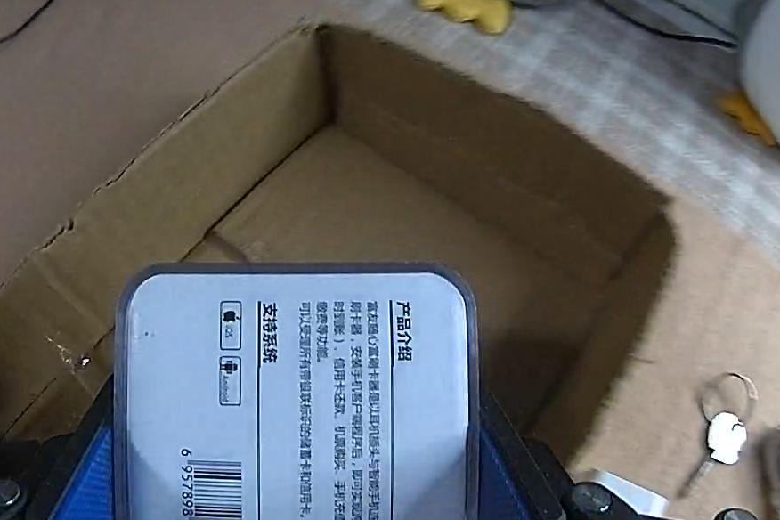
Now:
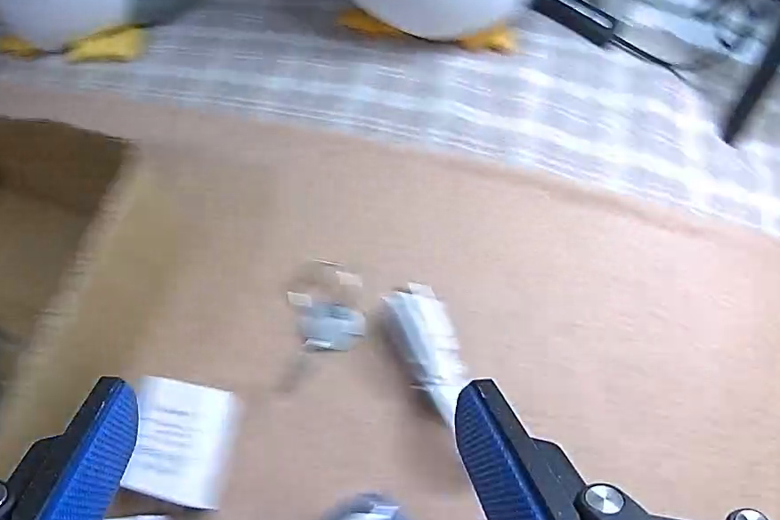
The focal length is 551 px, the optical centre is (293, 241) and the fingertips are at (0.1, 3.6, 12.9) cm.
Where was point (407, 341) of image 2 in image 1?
out of view
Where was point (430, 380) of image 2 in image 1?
out of view
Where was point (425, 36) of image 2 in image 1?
out of view
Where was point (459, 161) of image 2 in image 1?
out of view
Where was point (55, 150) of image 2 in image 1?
[488, 131]
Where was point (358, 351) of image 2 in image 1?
[738, 469]
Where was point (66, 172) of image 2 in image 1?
[481, 157]
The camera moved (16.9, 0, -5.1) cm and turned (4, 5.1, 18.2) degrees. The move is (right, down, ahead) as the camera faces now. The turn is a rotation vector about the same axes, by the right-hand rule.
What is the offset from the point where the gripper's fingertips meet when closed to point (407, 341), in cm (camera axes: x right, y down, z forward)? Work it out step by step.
In image 1: out of view, so can't triangulate
Estimated depth ≈ 21.4 cm
Right of the camera = (x − centre x) × depth ÷ focal length = (407 − 293) × 21.4 ÷ 551 = 4.4 cm
Down from the camera = (y − centre y) × depth ÷ focal length = (341 − 241) × 21.4 ÷ 551 = 3.9 cm
Offset = (right, down, depth) − fingertips = (4.4, 3.9, 21.4) − (0.1, 3.6, 12.9) = (4.3, 0.3, 8.5) cm
Between the fingers? no
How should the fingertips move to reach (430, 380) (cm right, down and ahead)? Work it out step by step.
In image 1: out of view, so can't triangulate
Estimated depth ≈ 20.5 cm
Right of the camera ≈ 5.3 cm
Down from the camera ≈ 5.4 cm
Offset = (right, down, depth) − fingertips = (5.3, 5.4, 20.5) − (0.1, 3.6, 12.9) = (5.2, 1.8, 7.6) cm
Between the fingers? no
